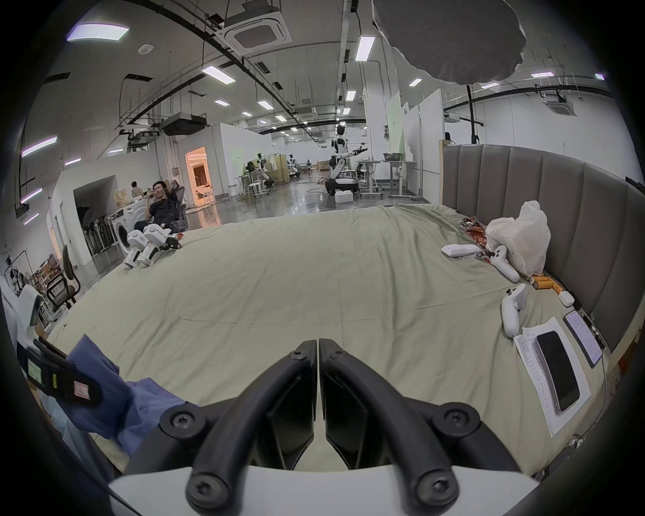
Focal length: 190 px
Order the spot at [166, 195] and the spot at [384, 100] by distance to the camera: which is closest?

The spot at [166, 195]

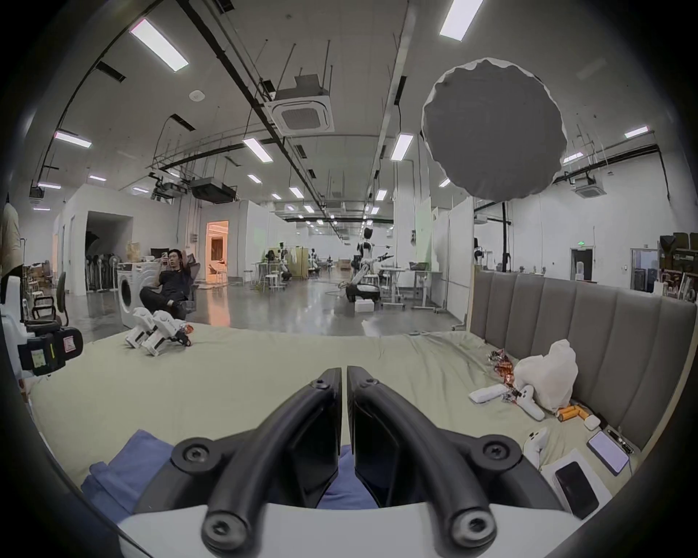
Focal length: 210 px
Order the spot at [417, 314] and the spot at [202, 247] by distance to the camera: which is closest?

The spot at [417, 314]

